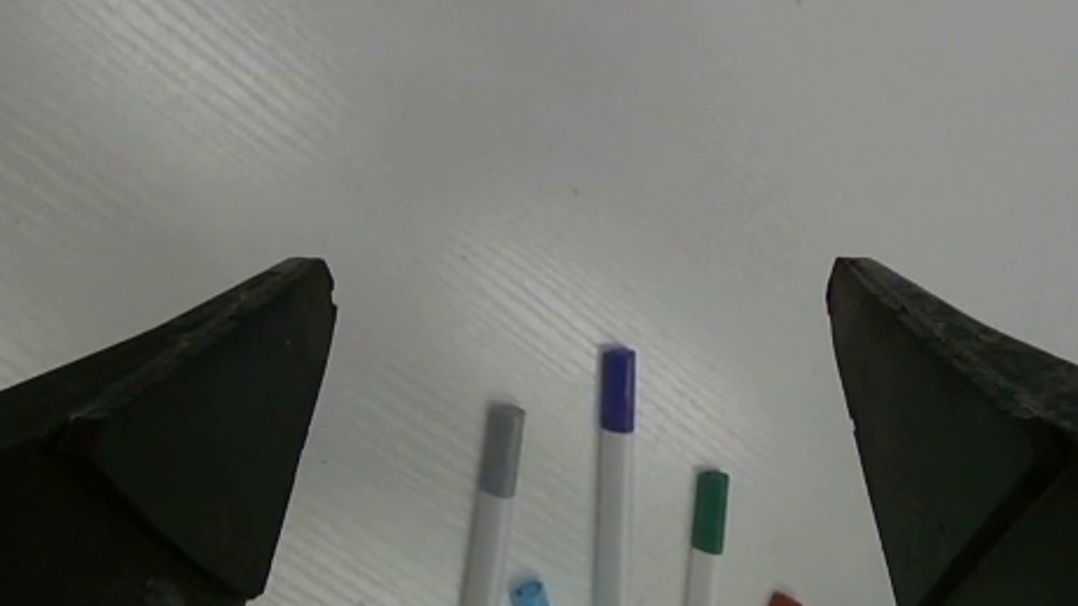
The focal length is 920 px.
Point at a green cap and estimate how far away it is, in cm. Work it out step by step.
Location: (709, 520)
Edge pixels: (707, 550), (713, 471)
Span in pixels = sqrt((713 - 707)^2 + (550 - 471)^2) = 79 px
Actual span ≈ 3.1 cm
Distance = focal length * actual span / span in pixels = 920 * 3.1 / 79 = 36.1 cm
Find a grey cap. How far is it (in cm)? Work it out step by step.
Location: (506, 419)
Edge pixels: (495, 494), (507, 406)
Span in pixels = sqrt((507 - 495)^2 + (494 - 406)^2) = 89 px
Actual span ≈ 3.1 cm
Distance = focal length * actual span / span in pixels = 920 * 3.1 / 89 = 32.0 cm
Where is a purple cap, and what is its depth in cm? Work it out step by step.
Location: (616, 380)
Edge pixels: (617, 347), (617, 431)
Span in pixels = 431 - 347 = 84 px
Actual span ≈ 3.2 cm
Distance = focal length * actual span / span in pixels = 920 * 3.2 / 84 = 35.0 cm
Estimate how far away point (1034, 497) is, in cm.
8.0
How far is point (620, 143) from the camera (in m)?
0.349
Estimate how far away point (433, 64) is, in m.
0.317
